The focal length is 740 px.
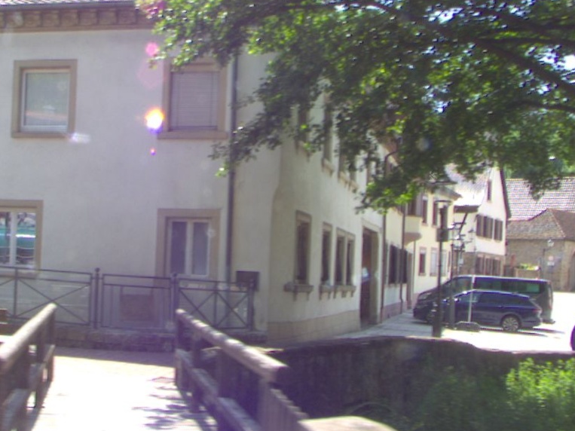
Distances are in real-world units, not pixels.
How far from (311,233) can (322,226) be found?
112cm

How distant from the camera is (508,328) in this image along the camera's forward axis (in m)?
29.4

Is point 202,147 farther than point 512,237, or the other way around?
point 512,237

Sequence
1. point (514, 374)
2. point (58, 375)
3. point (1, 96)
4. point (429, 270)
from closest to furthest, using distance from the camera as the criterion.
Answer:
point (58, 375) < point (1, 96) < point (514, 374) < point (429, 270)

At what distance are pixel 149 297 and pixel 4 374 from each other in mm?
4202

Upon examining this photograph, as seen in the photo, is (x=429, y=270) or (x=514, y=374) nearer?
(x=514, y=374)

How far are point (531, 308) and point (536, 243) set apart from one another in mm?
47396

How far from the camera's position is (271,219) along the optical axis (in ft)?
48.1

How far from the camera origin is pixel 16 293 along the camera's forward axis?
38.9 feet

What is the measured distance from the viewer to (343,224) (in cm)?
2117

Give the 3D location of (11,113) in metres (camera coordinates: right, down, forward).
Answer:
(-5.82, -2.11, 15.04)

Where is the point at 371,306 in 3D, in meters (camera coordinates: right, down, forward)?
(2.99, 3.28, 28.55)

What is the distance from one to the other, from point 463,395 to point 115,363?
17.2 feet

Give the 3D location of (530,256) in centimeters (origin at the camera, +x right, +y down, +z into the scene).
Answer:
(2228, 382, 7512)

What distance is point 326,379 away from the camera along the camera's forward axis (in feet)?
39.2

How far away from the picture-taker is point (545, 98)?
532 inches

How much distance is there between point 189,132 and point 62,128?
2.78 metres

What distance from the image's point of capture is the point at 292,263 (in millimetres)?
15480

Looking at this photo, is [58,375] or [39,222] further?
[39,222]

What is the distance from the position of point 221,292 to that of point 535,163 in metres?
6.49

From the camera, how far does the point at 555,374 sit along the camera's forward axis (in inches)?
643

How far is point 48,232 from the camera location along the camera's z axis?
584 inches

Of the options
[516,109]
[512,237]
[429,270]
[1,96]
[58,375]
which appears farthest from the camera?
[512,237]
